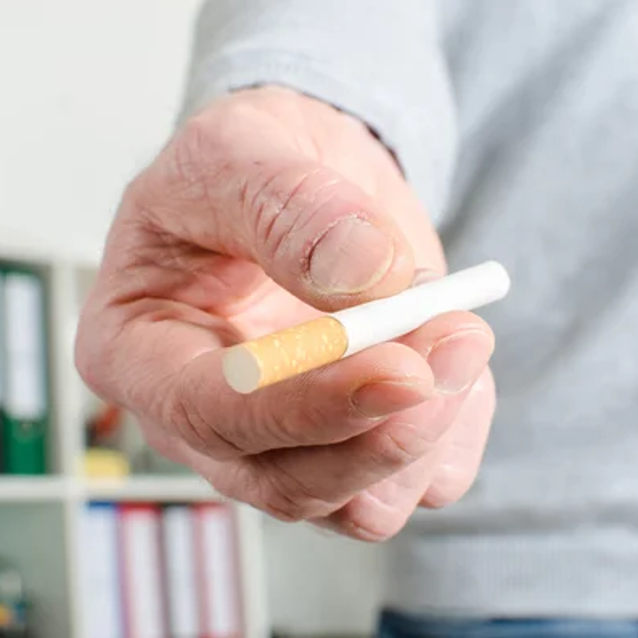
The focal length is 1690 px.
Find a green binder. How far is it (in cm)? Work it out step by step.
Pixel: (24, 373)
Endpoints: (23, 269), (26, 473)
Span in pixels = sqrt((26 - 23)^2 + (473 - 269)^2) = 204 px
True span ≈ 31.5 cm
Depth = focal length * true span / span in pixels = 1690 * 31.5 / 204 = 261.0 cm
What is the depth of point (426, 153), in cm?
111.1
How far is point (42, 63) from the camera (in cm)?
330.1
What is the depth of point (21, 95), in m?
3.240
